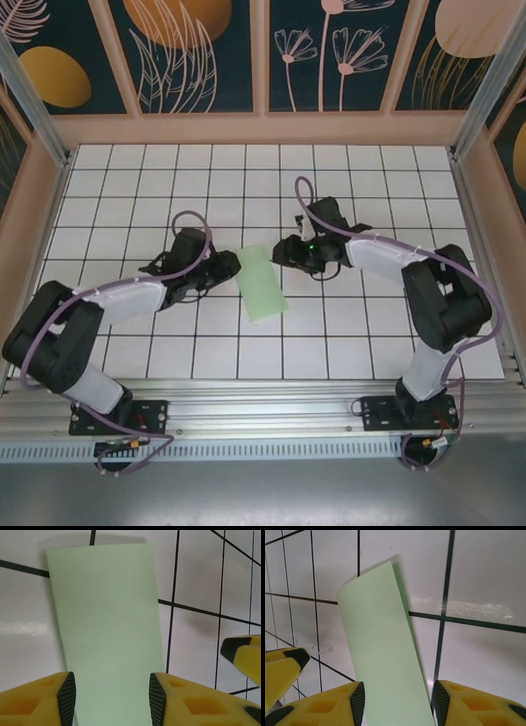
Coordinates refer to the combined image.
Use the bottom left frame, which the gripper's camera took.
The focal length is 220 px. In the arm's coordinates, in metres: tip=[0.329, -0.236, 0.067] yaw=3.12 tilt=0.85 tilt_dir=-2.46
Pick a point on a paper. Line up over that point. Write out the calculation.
Paper: at (104, 628)
Going straight down, the gripper lands at: (51, 659)
Offset right in the image ≈ 0.042 m
Offset up in the image ≈ 0.018 m
Image right, in the arm's axes = (cos(yaw), sin(yaw)) = (cos(3.12), sin(3.12)) = (-1.000, 0.022)
Image up, in the arm's axes = (-sin(yaw), cos(yaw)) = (-0.022, -1.000)
Move = offset right × image right + offset up × image up = 0.042 × (-1.000, 0.022) + 0.018 × (-0.022, -1.000) = (-0.042, -0.017) m
Goal = tip + move = (0.329, -0.236) + (-0.042, -0.017) = (0.287, -0.253) m
Distance to move = √((-0.042)² + (-0.017)²) = 0.045 m
Lined up to begin with (within 0.02 m)? 0.045 ≥ 0.02, so no
